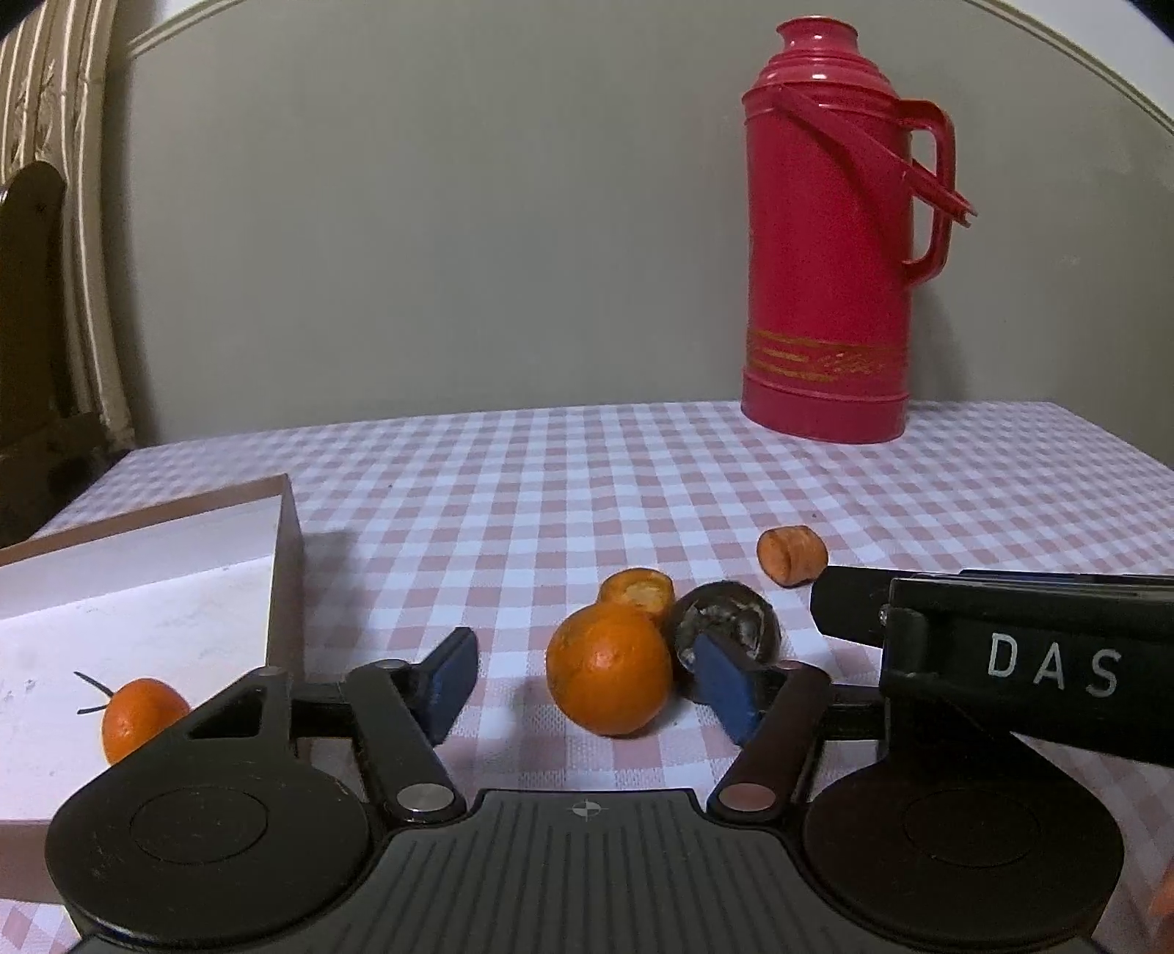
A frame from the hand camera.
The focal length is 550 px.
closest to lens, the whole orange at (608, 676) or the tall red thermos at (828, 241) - the whole orange
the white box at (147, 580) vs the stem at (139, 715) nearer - the stem
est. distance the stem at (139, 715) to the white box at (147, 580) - 0.16m
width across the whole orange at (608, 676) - 0.04m
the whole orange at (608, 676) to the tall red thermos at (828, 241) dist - 0.34m
